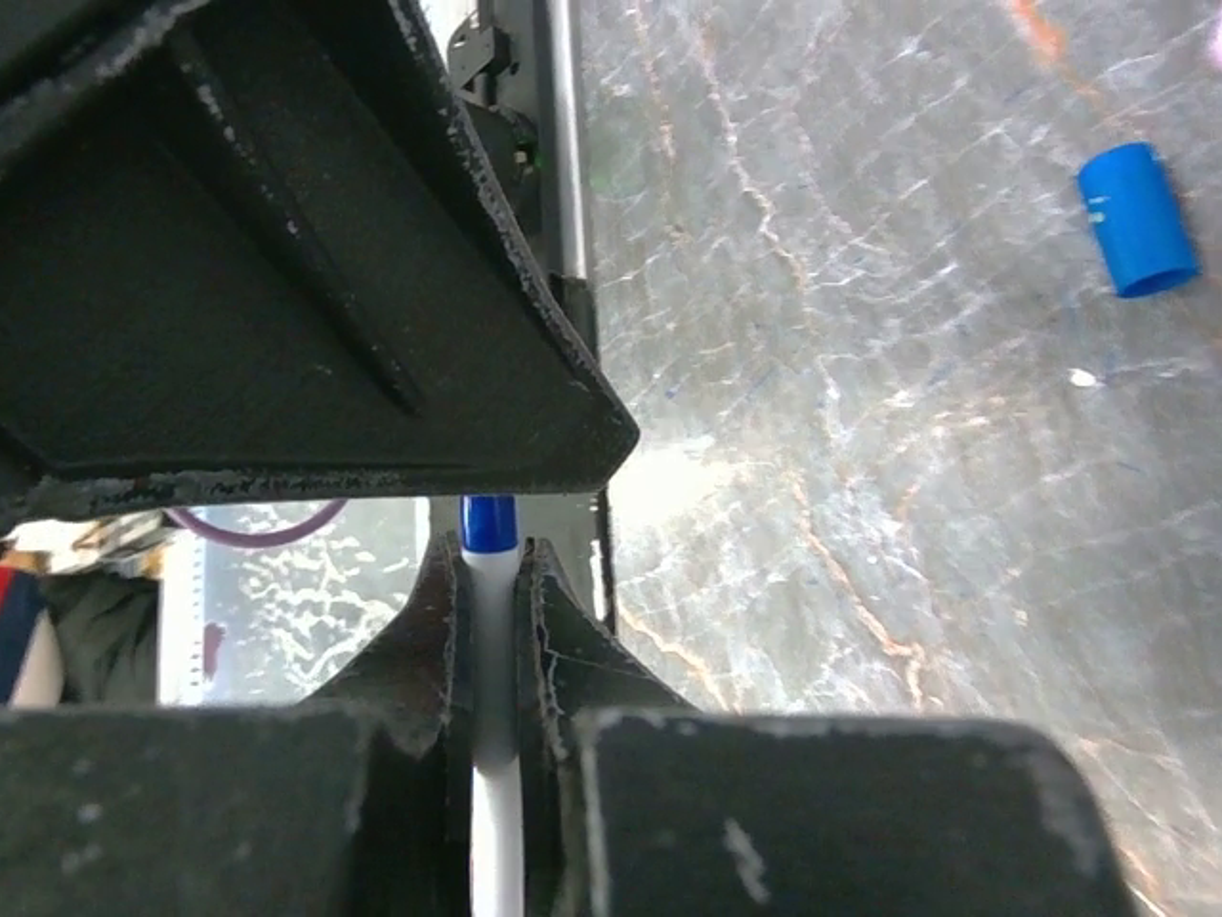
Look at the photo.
How much length does the loose blue cap have?
approximately 33 mm
Could you check which is nearer to the camera, the loose blue cap or the slim white pen?
the slim white pen
Please estimate how far the slim white pen at (493,805) lies from the loose blue cap at (1138,218).
approximately 180 mm
